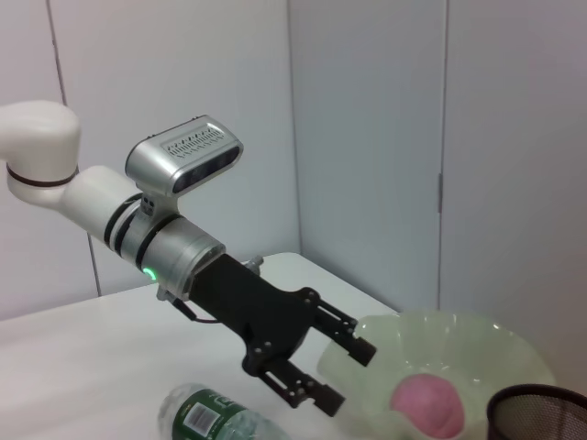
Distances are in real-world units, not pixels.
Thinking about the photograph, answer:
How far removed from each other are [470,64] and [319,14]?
0.324 meters

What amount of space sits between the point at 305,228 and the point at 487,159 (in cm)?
47.5

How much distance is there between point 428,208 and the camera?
26.26 inches

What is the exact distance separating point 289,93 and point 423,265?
41.3cm

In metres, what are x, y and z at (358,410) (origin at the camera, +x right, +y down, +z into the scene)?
(0.057, 0.184, 0.542)

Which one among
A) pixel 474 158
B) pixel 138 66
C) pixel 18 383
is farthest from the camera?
pixel 138 66

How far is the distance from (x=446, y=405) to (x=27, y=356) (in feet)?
1.711

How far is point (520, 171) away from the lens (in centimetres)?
53.1

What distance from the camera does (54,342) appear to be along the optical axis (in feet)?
2.429

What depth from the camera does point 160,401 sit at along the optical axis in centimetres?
60.0

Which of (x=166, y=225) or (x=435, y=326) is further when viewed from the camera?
(x=435, y=326)

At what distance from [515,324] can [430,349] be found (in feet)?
0.317

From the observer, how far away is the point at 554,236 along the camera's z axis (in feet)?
1.679

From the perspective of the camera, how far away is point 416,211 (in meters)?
0.689

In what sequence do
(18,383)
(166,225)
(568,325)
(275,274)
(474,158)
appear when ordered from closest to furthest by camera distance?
(166,225), (568,325), (474,158), (18,383), (275,274)

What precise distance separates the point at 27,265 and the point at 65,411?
0.313m

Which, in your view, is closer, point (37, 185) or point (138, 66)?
point (37, 185)

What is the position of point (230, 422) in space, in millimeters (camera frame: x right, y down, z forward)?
(-58, 168, 467)

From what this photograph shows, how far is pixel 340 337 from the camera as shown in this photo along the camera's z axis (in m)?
0.448

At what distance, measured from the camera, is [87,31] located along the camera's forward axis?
2.577ft

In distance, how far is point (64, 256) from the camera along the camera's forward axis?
33.49 inches

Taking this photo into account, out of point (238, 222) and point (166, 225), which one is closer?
point (166, 225)

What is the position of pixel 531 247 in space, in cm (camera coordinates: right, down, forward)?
(22.3, 2.5, 53.8)
